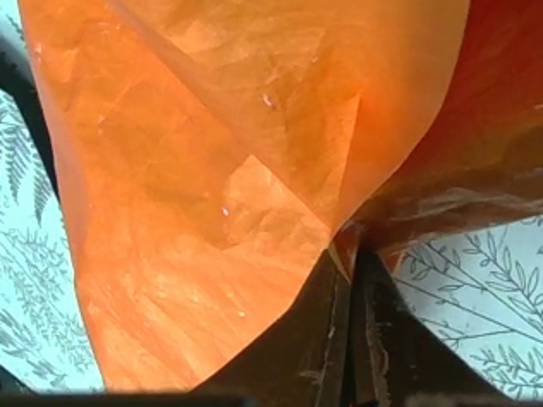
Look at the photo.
Is the camera closer to the surface at (54, 373) than to the surface at (239, 88)? Return a boolean. False
If I'm looking through this camera, how far away is the surface at (354, 337) in cm? Just the number. 9.9
what's the real distance the surface at (81, 40) to the surface at (330, 388)
Measure in cm. Just the number. 14.0
Range to the surface at (81, 40) in cm? Just the number. 19.3
How far is it from the surface at (354, 337) over to the surface at (239, 88) in cm? Just the number. 6.0
Range to the surface at (140, 170) in cm? Just the number. 19.4
